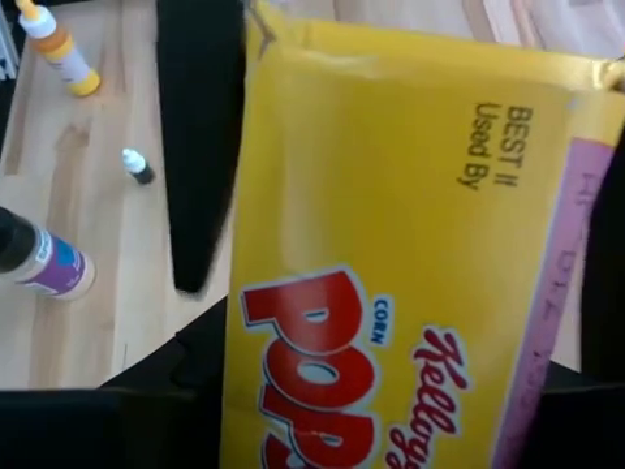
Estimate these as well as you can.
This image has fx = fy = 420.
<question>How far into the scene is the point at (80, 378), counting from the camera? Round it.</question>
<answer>14 in</answer>
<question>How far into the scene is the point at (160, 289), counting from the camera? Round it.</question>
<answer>15 in</answer>
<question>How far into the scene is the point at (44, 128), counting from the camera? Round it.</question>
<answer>17 in</answer>
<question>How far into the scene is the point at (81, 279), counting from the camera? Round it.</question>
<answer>14 in</answer>
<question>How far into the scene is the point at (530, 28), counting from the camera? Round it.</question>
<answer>18 in</answer>
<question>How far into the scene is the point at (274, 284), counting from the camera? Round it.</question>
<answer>2 in</answer>
